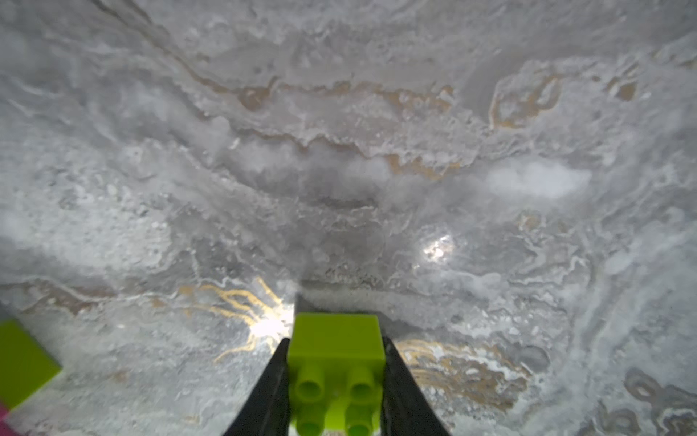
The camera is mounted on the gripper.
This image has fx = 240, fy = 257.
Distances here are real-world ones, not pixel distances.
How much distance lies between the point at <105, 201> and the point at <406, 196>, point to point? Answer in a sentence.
The distance of the point at <105, 201> from the point at <406, 196> is about 114 millimeters.
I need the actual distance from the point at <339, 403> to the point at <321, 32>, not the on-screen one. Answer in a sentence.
The Euclidean distance from the point at <339, 403> to the point at <321, 32> measures 112 millimeters.
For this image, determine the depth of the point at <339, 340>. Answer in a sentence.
The z-distance from the camera to the point at <339, 340> is 84 millimeters.
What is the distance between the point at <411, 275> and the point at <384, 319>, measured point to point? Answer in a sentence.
The distance from the point at <411, 275> to the point at <384, 319> is 22 millimeters.
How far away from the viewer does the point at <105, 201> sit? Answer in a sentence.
The picture puts the point at <105, 201> at a depth of 93 millimeters.
